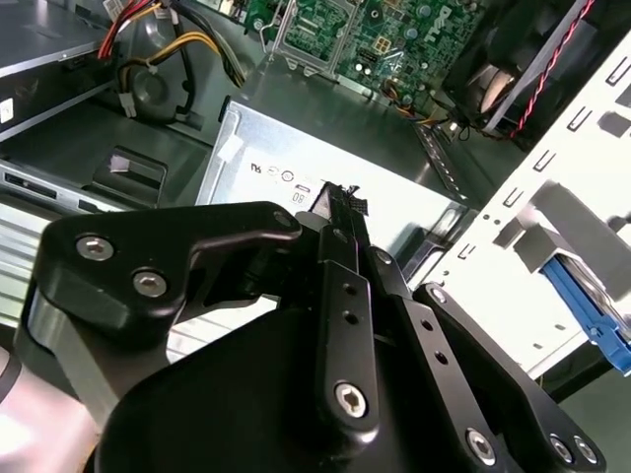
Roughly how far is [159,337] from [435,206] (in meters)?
0.175

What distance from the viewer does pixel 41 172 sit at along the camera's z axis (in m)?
0.208

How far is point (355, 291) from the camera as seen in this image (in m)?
0.094

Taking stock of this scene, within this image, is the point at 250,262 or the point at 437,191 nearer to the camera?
the point at 250,262

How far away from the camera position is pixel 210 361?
0.223 ft

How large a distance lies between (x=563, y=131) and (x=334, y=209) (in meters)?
0.114

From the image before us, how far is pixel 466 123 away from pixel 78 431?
435 mm

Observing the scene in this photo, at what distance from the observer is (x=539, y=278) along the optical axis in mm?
441

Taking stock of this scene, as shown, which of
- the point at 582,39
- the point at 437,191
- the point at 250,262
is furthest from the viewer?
the point at 437,191

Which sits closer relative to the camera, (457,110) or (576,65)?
(576,65)

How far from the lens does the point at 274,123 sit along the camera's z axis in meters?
0.192

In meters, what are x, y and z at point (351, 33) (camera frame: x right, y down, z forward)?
(0.028, -0.151, 0.290)

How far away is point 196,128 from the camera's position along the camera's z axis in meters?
0.347

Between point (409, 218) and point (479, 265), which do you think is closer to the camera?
point (409, 218)

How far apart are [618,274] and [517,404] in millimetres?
256

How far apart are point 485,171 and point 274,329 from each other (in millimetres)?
202

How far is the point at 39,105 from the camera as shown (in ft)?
0.767

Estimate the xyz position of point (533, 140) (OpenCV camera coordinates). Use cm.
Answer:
(10.4, -4.5, 18.3)

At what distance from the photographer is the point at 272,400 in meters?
0.066

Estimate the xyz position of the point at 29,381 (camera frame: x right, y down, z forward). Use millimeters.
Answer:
(-283, 147, 384)

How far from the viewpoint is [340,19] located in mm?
285

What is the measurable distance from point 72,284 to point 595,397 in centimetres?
217.4

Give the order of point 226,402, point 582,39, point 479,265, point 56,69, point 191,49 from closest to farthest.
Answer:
point 226,402 < point 582,39 < point 56,69 < point 191,49 < point 479,265
